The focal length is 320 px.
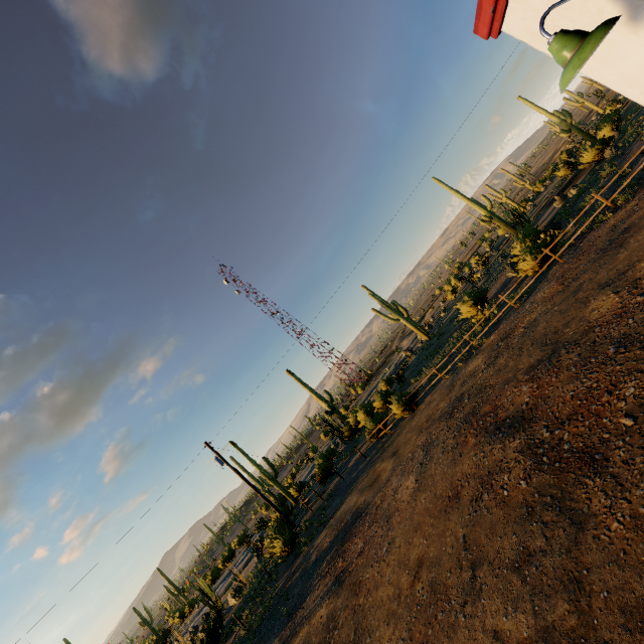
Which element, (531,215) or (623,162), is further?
(531,215)

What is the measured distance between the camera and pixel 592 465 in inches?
201

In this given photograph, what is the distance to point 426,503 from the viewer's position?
8.91 m

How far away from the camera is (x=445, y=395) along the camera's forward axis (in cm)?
1512

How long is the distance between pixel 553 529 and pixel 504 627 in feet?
4.99

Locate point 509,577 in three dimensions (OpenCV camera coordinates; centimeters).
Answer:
(288, 391, 494)

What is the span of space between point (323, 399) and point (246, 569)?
58.5ft

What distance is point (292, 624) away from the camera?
11.5 metres

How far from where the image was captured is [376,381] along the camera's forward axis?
63219mm

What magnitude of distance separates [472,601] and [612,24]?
7.24 metres

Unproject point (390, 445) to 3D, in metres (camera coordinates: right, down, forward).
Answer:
(3.80, 6.80, 17.77)

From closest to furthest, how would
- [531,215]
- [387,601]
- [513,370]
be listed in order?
[387,601] → [513,370] → [531,215]

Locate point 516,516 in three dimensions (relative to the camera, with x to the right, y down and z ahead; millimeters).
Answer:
(3458, 3458, 5719)

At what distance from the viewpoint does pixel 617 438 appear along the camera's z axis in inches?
200

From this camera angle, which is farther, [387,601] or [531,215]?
[531,215]

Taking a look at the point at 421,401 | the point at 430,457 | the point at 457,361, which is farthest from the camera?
the point at 421,401

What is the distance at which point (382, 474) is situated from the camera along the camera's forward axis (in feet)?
49.4

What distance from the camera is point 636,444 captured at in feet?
15.4

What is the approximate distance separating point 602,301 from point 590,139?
35.3 meters

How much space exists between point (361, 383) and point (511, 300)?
2429 inches

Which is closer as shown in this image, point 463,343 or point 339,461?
point 463,343

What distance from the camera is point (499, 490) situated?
21.6ft

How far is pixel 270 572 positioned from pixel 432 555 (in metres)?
16.5
